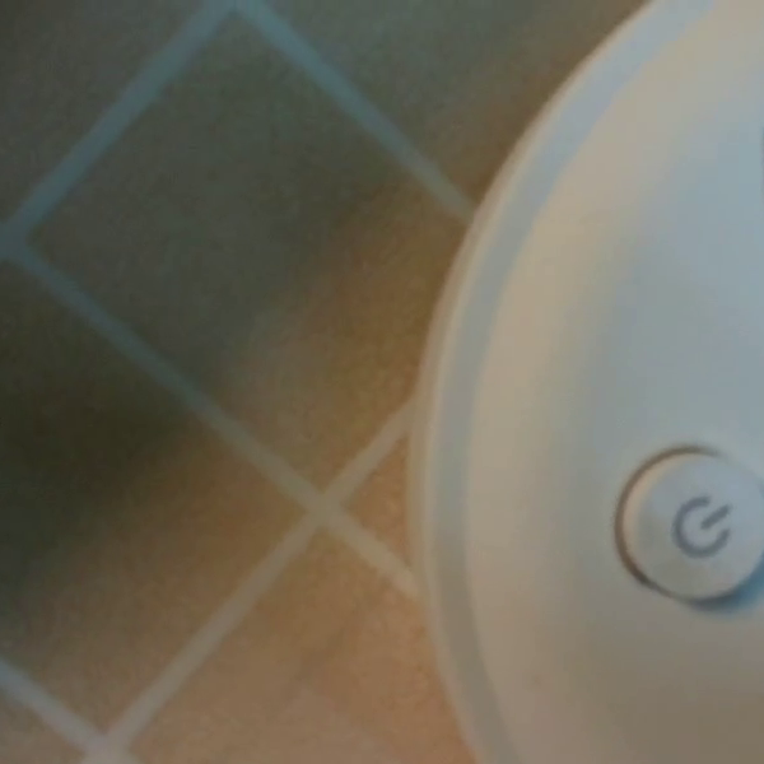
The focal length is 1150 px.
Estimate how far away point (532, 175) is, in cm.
11.4
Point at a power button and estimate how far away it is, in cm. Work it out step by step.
Pixel: (693, 523)
Edges: (669, 596), (721, 458)
Span in the image = sqrt((721 - 669)^2 + (596 - 458)^2) = 147 px
True span ≈ 1.5 cm
Depth = focal length * true span / span in the image = 1150 * 1.5 / 147 = 11.7 cm
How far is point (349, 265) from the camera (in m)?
0.138
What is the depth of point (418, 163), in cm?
13.8
